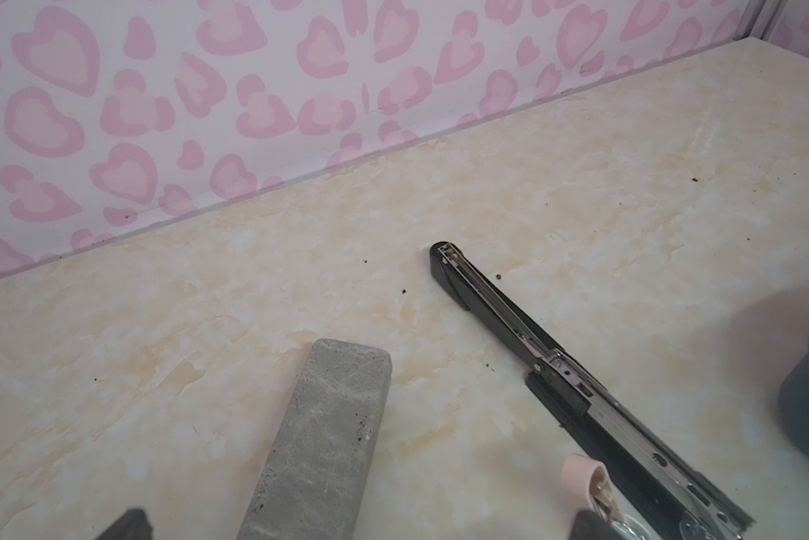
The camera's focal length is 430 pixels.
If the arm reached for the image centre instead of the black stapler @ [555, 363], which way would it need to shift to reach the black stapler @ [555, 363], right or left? right
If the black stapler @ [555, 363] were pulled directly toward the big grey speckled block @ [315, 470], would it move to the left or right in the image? left
